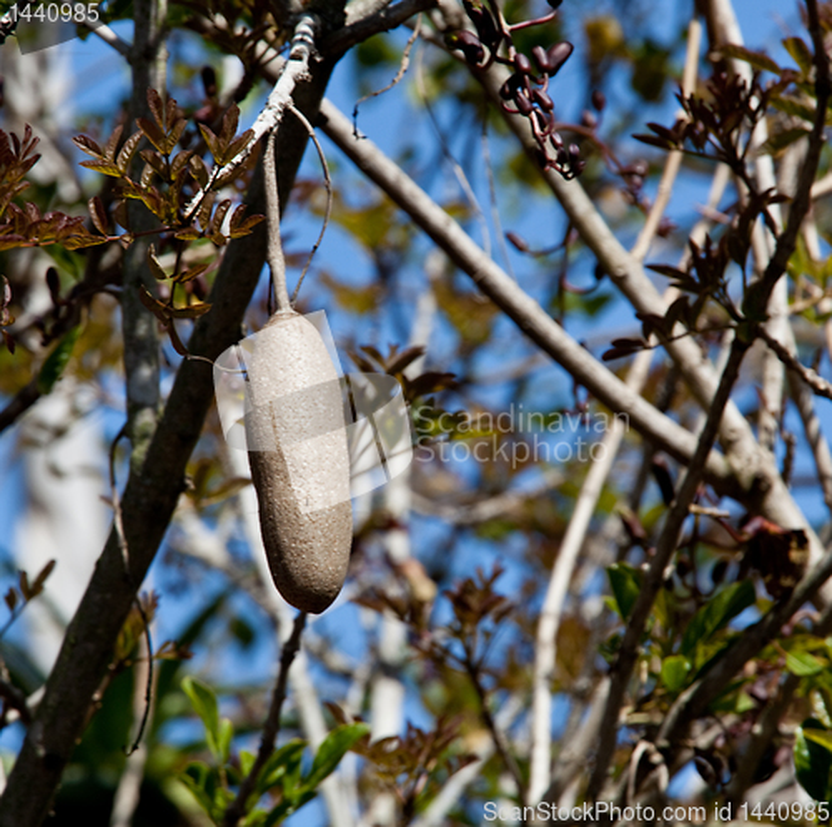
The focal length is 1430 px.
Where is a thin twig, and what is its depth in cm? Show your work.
Pixel: (658, 571)
Edge pixels: (588, 797), (737, 338)
Size in pixels = sqrt((737 - 588)^2 + (797 - 338)^2) = 483 px
Actual size ≈ 68.7 cm
Distance from the camera = focal length * actual size / size in pixels = 1430 * 68.7 / 483 = 203.4 cm
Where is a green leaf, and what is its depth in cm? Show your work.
Pixel: (718, 614)
Edge pixels: (683, 646), (751, 583)
Size in pixels = sqrt((751 - 683)^2 + (646 - 583)^2) = 93 px
Actual size ≈ 14.0 cm
Distance from the camera = focal length * actual size / size in pixels = 1430 * 14.0 / 93 = 215.3 cm
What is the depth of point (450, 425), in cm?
214.2
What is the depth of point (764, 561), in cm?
210.6
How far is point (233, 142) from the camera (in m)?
1.49
